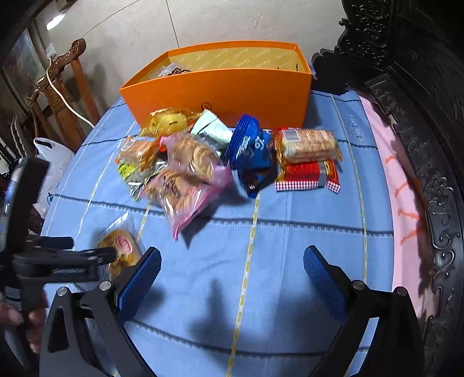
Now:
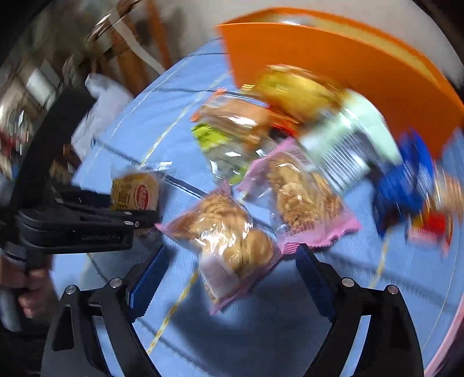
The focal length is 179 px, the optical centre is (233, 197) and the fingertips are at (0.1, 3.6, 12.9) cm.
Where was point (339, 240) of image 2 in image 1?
[215, 208]
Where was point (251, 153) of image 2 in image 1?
[148, 172]
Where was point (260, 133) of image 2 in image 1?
[151, 158]
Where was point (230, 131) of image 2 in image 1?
[135, 163]
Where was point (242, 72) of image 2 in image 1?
[141, 118]
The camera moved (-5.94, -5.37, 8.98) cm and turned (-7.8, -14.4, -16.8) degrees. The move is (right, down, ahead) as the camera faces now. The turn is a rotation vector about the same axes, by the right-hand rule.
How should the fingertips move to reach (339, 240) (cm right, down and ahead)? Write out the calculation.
Match in image 1: (215, 208)
Lens distortion: too large to triangulate
Depth ≈ 13.5 cm
Right of the camera ≈ 9.3 cm
Down from the camera ≈ 3.8 cm
From the fingertips = (right, down, depth) - fingertips = (9.3, 3.8, 13.5) - (0.1, 3.6, 12.9) = (9.2, 0.2, 0.6) cm
Would the fingertips close on that exact spot? no
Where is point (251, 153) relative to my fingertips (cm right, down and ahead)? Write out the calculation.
Match in image 1: (148, 172)
Lens distortion: too large to triangulate
Depth ≈ 16.5 cm
Right of the camera = (x - centre x) * depth / focal length = (251 - 233) * 16.5 / 179 = 1.7 cm
Down from the camera = (y - centre y) * depth / focal length = (153 - 197) * 16.5 / 179 = -4.1 cm
From the fingertips = (right, down, depth) - fingertips = (1.7, -4.1, 16.5) - (0.1, 3.6, 12.9) = (1.6, -7.7, 3.6) cm
Would the fingertips close on that exact spot? no
